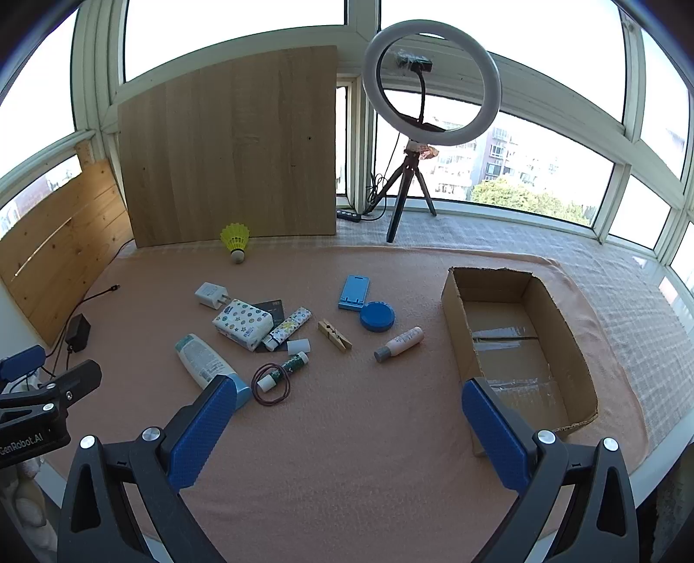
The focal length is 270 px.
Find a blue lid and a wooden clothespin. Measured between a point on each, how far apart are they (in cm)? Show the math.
Blue lid: pixel (377, 315), depth ≈ 37.3 cm
Wooden clothespin: pixel (336, 337), depth ≈ 35.2 cm
Gap in the image plane ≈ 6.2 cm
Depth gap = 37.3 - 35.2 = 2.1 cm
Straight-line distance = sqrt(gap in the image plane^2 + depth gap^2) = sqrt(6.2^2 + 2.1^2) = 6.5 cm
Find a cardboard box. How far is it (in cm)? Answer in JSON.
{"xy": [512, 337], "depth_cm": 34.7}
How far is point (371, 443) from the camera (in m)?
0.257
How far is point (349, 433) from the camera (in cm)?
26.6
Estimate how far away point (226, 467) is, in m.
0.238
